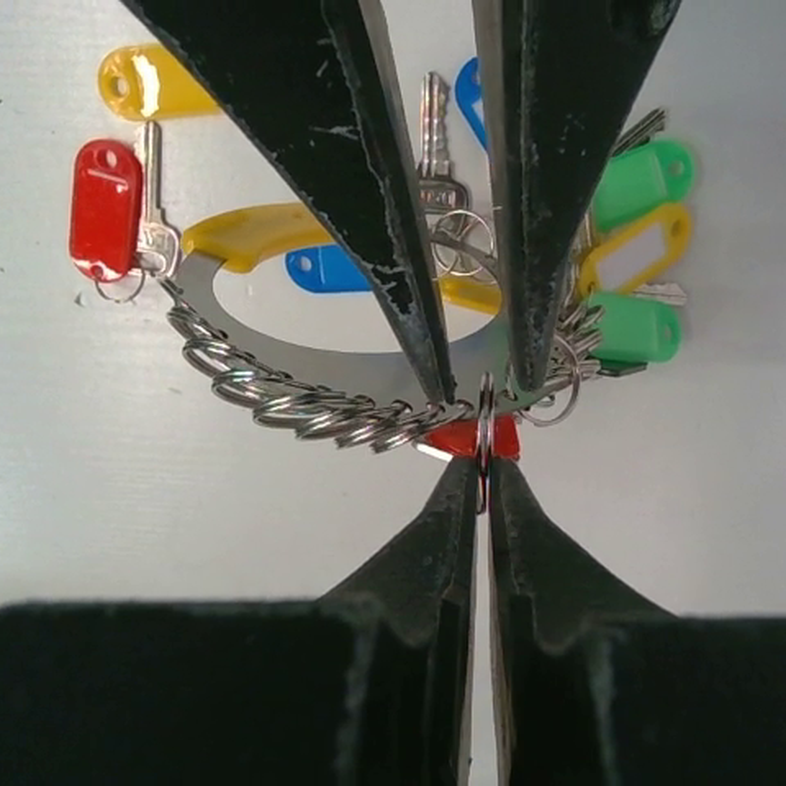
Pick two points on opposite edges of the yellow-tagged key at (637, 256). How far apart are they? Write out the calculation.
Physical span ≈ 2.0 cm
Opposite edges: (622, 230), (651, 279)
Span in pixels = sqrt((651 - 622)^2 + (279 - 230)^2) = 57 px
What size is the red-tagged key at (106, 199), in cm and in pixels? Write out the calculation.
Physical span ≈ 4.9 cm
Opposite edges: (101, 282), (111, 140)
Span in pixels = sqrt((111 - 101)^2 + (282 - 140)^2) = 142 px
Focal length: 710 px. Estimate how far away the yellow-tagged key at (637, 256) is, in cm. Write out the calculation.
Depth = focal length * physical span / span in pixels = 710 * 2.0 / 57 = 24.9 cm
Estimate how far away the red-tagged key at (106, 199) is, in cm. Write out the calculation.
Depth = focal length * physical span / span in pixels = 710 * 4.9 / 142 = 24.5 cm
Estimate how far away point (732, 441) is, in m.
0.283
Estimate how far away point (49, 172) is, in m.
0.239
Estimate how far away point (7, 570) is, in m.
0.301
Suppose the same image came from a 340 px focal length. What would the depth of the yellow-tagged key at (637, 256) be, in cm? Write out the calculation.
Depth = focal length * physical span / span in pixels = 340 * 2.0 / 57 = 11.9 cm
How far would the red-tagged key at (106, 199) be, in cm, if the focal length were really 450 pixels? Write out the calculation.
Depth = focal length * physical span / span in pixels = 450 * 4.9 / 142 = 15.5 cm
